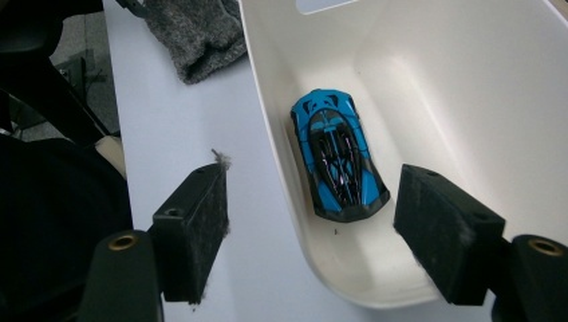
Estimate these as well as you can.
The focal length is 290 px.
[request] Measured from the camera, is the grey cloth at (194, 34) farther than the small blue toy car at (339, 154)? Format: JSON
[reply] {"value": true}
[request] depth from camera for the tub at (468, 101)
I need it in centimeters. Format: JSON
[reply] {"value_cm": 28.6}
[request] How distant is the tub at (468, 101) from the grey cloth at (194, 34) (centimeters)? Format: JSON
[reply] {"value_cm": 31.0}
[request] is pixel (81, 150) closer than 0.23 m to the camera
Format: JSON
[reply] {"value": false}
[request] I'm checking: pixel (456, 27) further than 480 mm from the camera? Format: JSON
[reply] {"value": false}
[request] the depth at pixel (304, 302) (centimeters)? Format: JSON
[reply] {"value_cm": 26.3}
